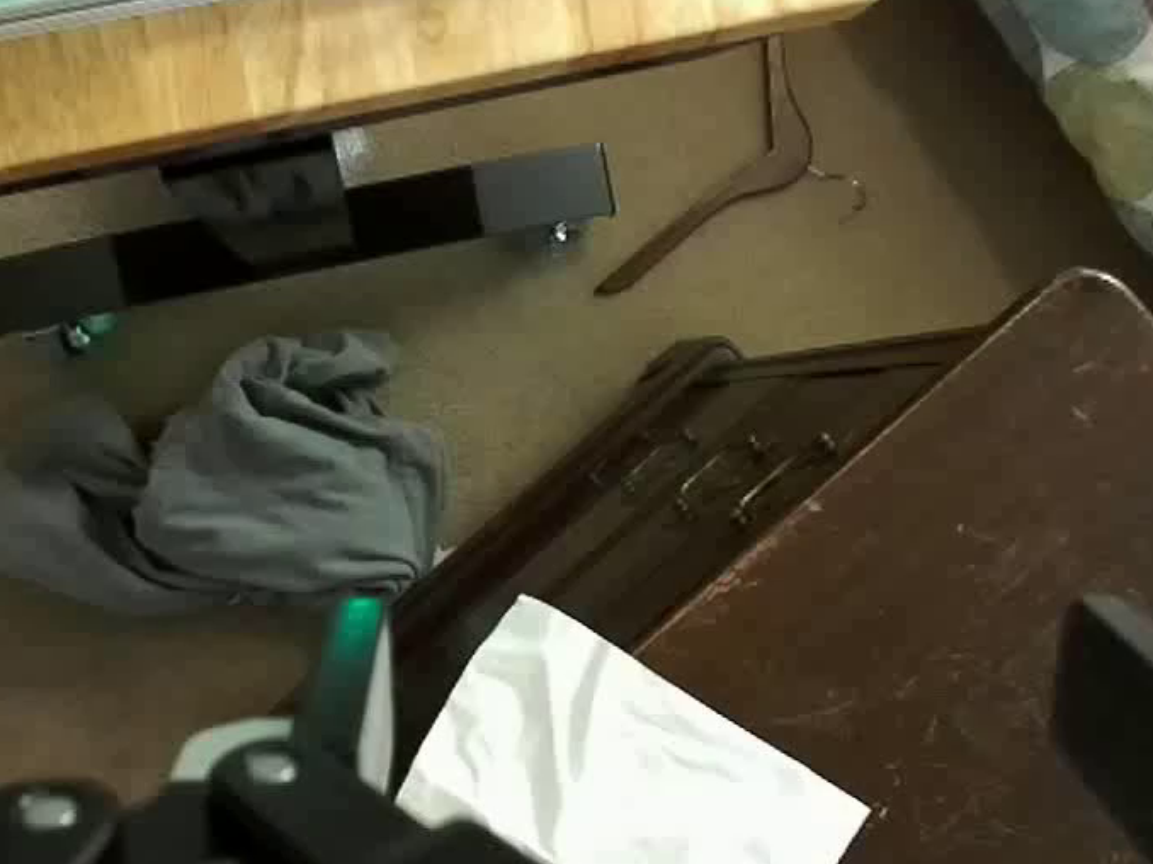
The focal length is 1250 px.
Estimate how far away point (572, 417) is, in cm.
134.5
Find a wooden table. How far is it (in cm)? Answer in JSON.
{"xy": [249, 60], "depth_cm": 59.1}
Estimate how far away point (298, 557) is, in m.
1.187
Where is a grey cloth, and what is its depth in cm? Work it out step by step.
Location: (266, 483)
Edges: (207, 387), (222, 604)
Apparent span = sqrt((222 - 207)^2 + (604 - 387)^2) = 218 px
Real span ≈ 21.5 cm
Depth = focal length * real span / apparent span = 1250 * 21.5 / 218 = 123.3 cm
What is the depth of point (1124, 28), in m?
1.079
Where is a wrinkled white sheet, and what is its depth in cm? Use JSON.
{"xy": [630, 764], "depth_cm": 58.8}
